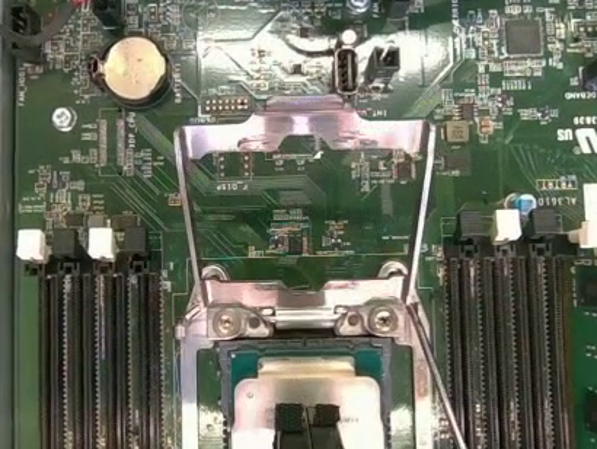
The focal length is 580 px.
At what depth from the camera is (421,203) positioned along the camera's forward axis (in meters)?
0.18

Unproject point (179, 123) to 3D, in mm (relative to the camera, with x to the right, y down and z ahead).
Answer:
(-37, -31, 177)

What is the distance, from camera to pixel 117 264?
17.1 centimetres

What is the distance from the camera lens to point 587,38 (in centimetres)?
18.3

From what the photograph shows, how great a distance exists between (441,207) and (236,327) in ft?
0.24

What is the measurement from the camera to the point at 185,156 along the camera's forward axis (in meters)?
0.17

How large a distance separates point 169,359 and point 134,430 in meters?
0.02

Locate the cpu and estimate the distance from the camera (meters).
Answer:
(358, 389), 0.168 meters

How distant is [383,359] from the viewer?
0.17 metres

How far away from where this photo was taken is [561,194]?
0.18 m

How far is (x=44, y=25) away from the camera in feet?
0.59

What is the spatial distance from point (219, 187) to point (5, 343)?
0.263ft

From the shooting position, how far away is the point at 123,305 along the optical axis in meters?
0.17

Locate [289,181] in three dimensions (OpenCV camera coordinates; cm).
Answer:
(-0.3, -1.3, 18.0)

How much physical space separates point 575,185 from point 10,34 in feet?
0.58
